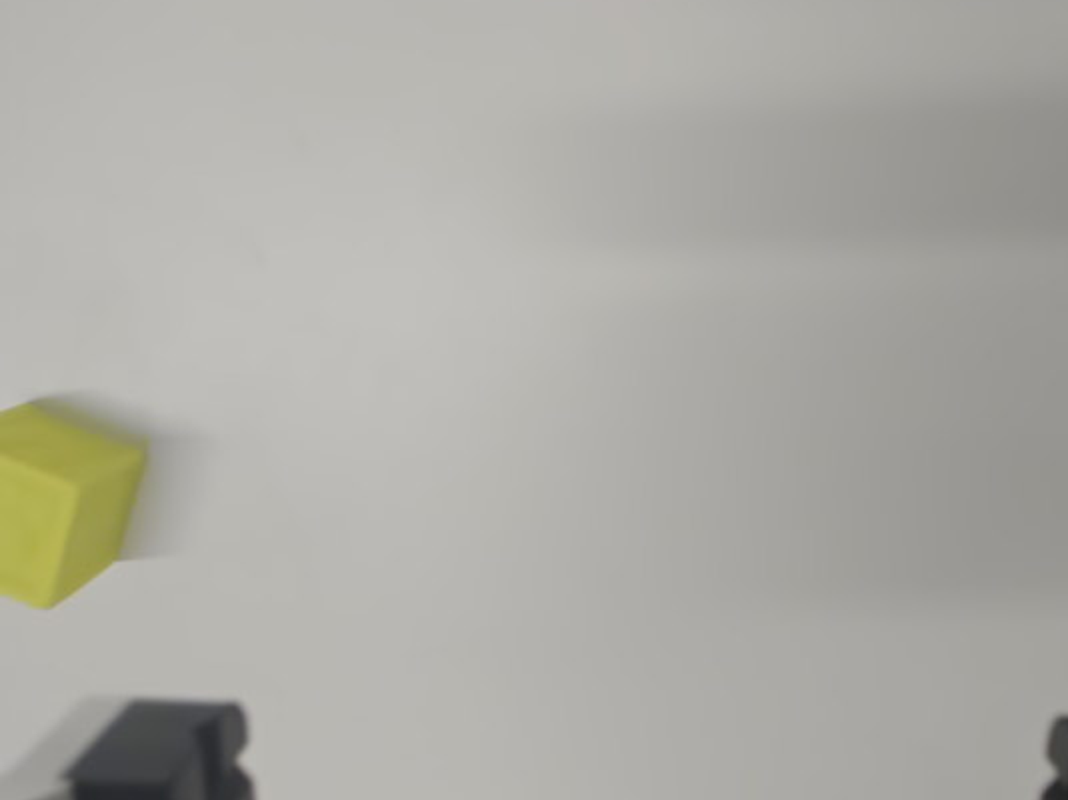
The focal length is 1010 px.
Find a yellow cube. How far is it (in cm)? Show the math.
Location: (69, 477)
Edges: (73, 423), (73, 593)
Apparent span = 593 − 423 = 170 px
True span ≈ 7.0 cm
Depth = focal length × true span ÷ apparent span = 1010 × 7.0 ÷ 170 = 41.6 cm
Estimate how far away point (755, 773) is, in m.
0.45
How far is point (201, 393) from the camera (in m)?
0.41
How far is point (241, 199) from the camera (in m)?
0.40
